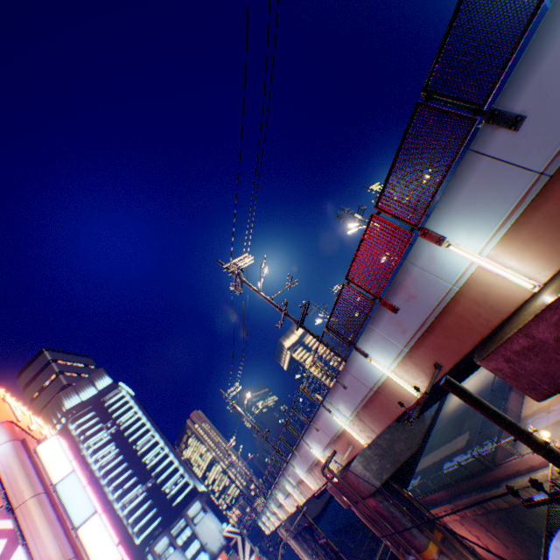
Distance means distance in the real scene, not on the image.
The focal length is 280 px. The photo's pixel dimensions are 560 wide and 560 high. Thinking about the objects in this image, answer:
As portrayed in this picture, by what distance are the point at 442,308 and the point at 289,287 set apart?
8584 mm

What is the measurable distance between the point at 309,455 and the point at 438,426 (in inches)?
1154

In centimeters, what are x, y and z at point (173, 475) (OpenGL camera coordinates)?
(-2372, -4363, -6247)

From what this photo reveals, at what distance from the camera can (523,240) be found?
5543mm

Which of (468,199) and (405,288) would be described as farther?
(405,288)

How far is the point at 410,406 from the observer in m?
7.40

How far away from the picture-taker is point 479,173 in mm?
5504

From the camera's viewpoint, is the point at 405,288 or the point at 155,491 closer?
the point at 405,288

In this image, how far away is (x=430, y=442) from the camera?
36688 mm

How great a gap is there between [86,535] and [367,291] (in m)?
23.9

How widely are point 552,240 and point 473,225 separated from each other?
1.28 metres

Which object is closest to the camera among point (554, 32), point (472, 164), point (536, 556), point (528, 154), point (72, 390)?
point (554, 32)

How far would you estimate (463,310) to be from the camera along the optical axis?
6.97 meters

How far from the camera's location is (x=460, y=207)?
5.98 metres

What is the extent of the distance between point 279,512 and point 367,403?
2738 cm

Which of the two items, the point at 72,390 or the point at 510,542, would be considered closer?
the point at 510,542

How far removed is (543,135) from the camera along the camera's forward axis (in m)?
4.70

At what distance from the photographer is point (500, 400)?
88.2 feet

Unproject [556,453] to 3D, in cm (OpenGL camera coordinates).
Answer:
(382, -239, -386)

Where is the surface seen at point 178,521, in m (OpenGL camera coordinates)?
(-20.62, -49.36, -57.12)

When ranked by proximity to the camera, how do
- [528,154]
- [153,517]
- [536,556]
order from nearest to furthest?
1. [528,154]
2. [536,556]
3. [153,517]

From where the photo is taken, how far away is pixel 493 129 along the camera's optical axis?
5074mm

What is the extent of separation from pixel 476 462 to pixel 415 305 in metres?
25.3
